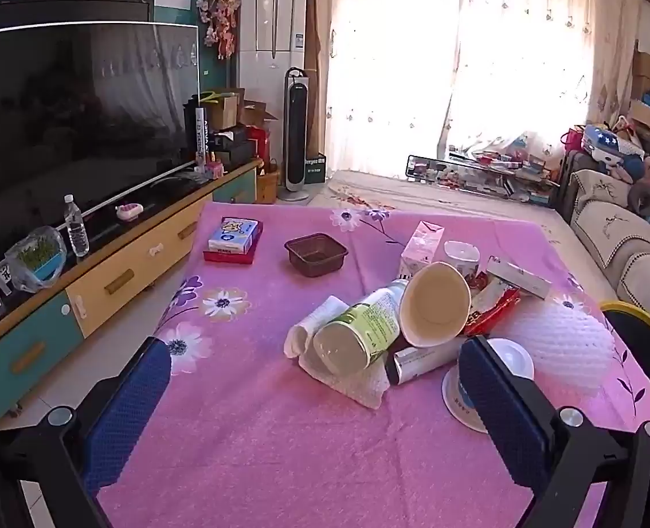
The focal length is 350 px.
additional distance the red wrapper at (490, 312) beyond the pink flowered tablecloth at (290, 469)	0.075 m
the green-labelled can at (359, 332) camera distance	0.283 m
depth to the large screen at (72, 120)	1.110 m
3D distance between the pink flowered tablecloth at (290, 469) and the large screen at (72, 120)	1.547 m
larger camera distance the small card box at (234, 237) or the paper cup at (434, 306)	the small card box
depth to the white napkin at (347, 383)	0.306 m
